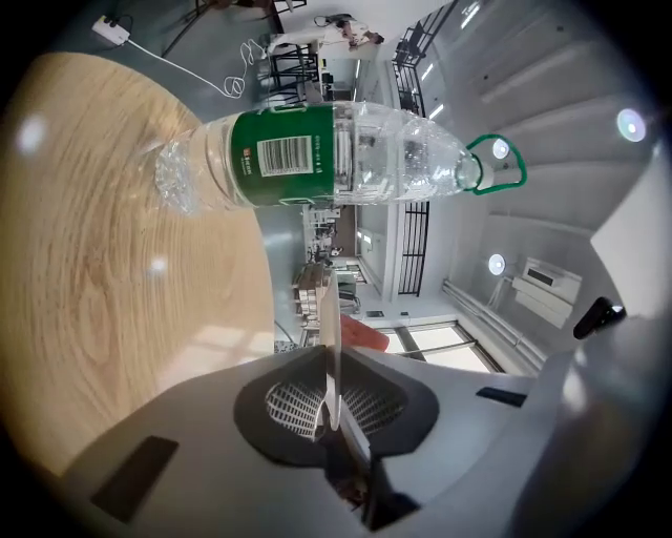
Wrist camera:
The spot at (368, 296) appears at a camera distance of 4.50m.
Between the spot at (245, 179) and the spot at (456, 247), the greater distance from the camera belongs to the spot at (456, 247).
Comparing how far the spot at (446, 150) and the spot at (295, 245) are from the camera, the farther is the spot at (295, 245).
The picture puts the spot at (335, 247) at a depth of 6.24m.
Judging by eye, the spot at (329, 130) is 0.07m from the camera.
